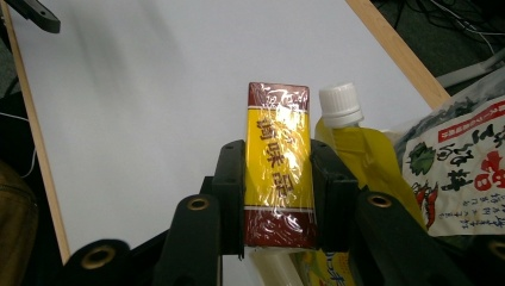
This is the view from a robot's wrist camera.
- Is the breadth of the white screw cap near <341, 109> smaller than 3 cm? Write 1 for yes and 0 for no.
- 1
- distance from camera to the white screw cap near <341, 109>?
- ~13.6 cm
